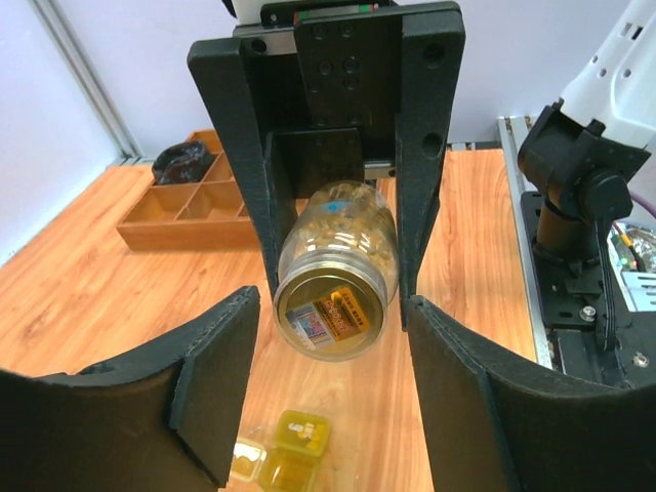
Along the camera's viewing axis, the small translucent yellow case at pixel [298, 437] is 12 inches out.
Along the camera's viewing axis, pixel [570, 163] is 12 inches out.
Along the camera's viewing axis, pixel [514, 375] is 3 inches out.
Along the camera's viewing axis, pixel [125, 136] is 32 inches out.
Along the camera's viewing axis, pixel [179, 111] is 30 inches out.
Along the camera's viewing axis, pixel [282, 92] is 7 inches out.
